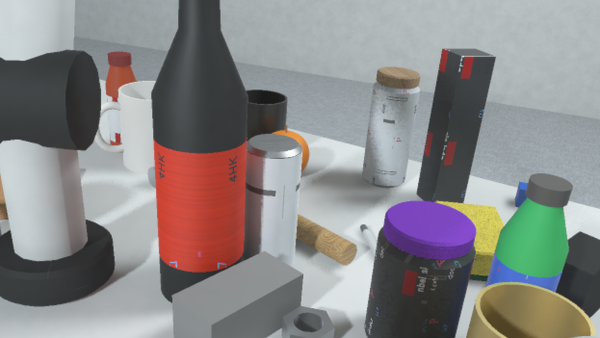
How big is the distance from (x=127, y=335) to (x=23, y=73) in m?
0.220

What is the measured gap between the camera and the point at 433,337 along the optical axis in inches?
17.03

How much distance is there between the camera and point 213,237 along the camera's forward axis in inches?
18.50

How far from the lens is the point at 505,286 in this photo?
0.390m

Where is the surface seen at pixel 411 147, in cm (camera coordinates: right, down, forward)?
(53.1, -10.1, 265.2)

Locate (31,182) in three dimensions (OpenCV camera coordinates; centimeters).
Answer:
(-21.7, 1.1, 46.0)

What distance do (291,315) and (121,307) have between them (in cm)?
15.2

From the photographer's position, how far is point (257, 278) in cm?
46.7

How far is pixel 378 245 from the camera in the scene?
0.440m

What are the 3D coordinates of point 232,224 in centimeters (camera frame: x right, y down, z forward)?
(-5.7, 4.8, 47.8)

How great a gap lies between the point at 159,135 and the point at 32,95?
94mm

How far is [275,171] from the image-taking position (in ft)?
1.627

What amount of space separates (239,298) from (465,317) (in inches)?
8.51

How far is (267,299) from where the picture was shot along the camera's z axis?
0.451 metres

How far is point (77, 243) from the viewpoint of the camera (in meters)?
0.504

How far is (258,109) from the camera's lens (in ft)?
2.498

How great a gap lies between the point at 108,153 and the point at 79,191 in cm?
31.4

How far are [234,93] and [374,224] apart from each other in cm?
29.1
